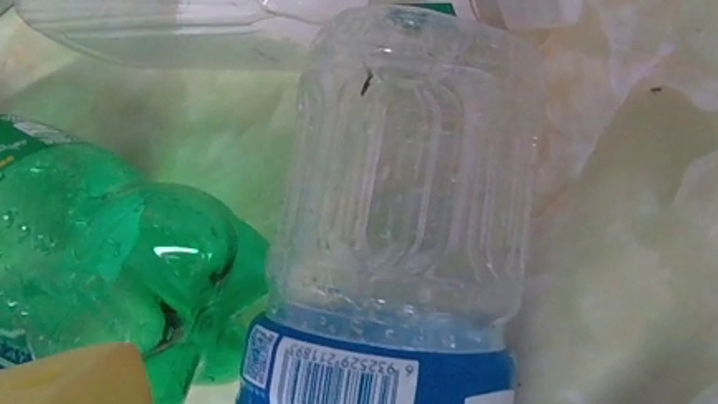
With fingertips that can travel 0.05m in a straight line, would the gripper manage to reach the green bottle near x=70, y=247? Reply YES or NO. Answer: NO
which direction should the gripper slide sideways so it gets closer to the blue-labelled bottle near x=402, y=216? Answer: left
